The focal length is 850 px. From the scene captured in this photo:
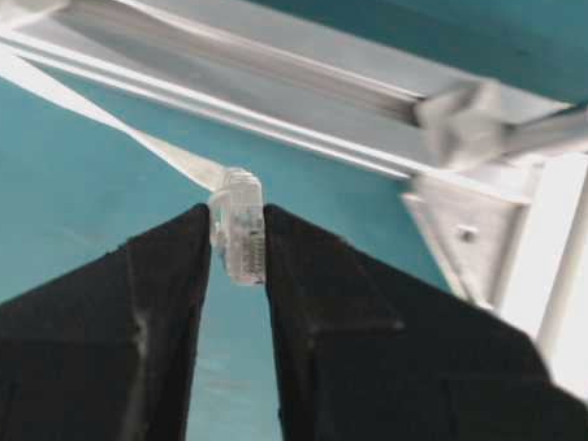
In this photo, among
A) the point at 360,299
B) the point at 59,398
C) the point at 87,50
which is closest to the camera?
the point at 59,398

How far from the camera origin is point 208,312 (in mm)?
253

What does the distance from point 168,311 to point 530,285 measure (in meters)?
0.160

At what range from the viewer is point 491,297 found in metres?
0.243

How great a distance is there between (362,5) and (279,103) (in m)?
0.046

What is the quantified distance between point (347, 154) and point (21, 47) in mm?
102

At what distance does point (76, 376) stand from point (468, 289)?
0.583ft

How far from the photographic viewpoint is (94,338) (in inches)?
3.52

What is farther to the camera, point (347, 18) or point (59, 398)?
point (347, 18)

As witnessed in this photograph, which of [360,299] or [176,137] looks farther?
[176,137]

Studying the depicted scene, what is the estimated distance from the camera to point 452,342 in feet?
0.292

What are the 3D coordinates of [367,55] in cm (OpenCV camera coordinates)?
(2.1, -4.6, 23.8)

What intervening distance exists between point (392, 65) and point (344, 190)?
0.041 metres

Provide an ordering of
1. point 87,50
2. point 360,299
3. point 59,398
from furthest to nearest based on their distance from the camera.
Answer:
point 87,50 > point 360,299 > point 59,398

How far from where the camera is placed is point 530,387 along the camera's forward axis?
0.081 meters

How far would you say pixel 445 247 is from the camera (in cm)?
24.7

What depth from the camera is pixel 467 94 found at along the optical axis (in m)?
0.237

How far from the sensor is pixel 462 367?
84 mm

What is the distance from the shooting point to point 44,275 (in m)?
0.248

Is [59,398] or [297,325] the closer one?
[59,398]

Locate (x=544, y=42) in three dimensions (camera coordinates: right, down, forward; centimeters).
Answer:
(7.8, -5.6, 26.8)

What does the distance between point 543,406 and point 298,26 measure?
0.573 feet

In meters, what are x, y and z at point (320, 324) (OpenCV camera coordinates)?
(0.003, 0.012, 0.096)
